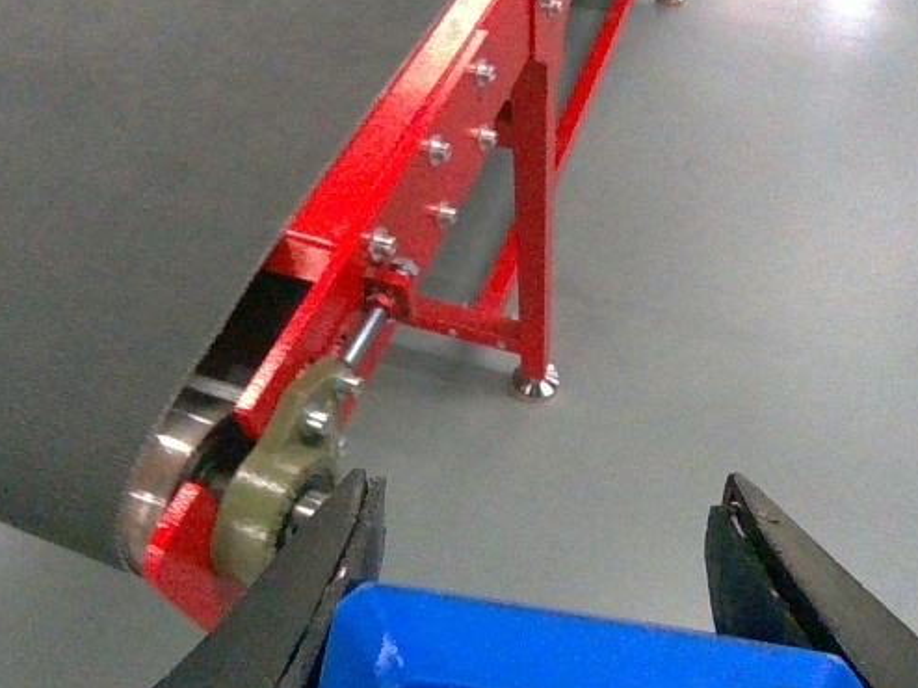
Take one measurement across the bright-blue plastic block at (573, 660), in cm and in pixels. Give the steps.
True size: about 4.5 cm
Edges: (326, 660), (839, 660)
Size in the image = 839 - 326 = 513 px
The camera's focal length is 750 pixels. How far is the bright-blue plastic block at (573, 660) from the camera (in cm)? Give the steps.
Depth = focal length * true size / size in the image = 750 * 4.5 / 513 = 6.6 cm
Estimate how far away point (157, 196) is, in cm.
42.4
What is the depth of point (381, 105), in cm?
48.1
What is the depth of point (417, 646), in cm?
6.4
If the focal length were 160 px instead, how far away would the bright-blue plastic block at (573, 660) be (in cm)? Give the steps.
Depth = focal length * true size / size in the image = 160 * 4.5 / 513 = 1.4 cm
